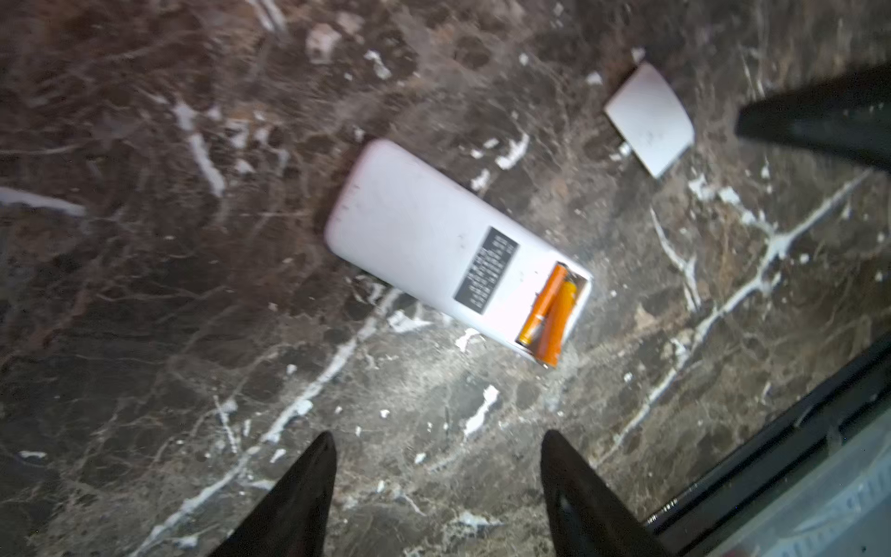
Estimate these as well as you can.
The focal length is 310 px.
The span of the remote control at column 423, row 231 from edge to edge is 5.3 cm.
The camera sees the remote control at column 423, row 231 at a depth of 14.4 cm.
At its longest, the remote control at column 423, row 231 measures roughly 13.4 cm.
